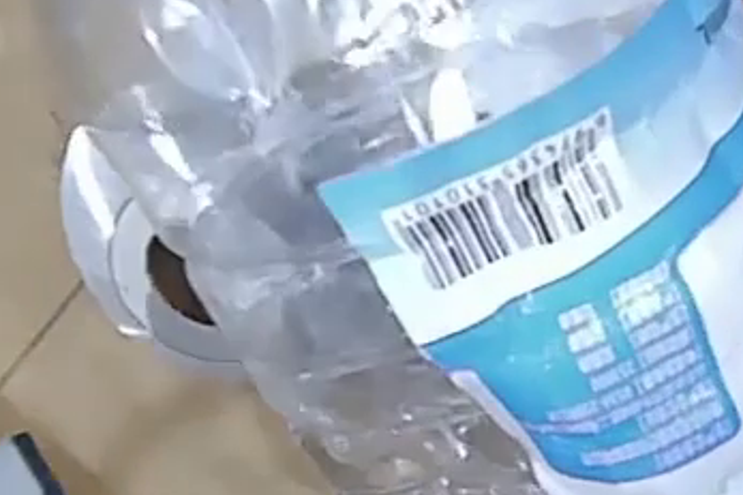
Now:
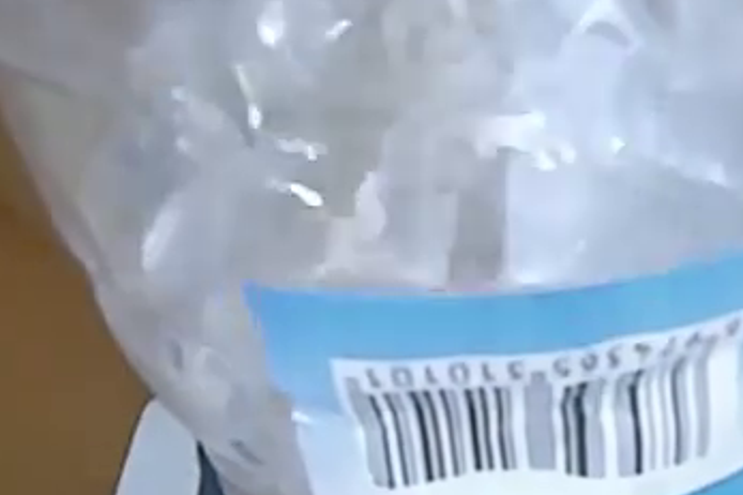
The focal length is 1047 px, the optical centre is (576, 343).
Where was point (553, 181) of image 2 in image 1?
moved
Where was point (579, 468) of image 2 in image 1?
moved
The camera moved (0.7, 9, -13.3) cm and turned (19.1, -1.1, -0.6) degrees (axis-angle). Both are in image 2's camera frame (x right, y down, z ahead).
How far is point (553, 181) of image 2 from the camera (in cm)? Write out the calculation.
Same point in image 1: it moved, so can't triangulate
Estimated depth ≈ 7.0 cm
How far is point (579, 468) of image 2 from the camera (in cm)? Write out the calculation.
Same point in image 1: it moved, so can't triangulate
Estimated depth ≈ 7.5 cm
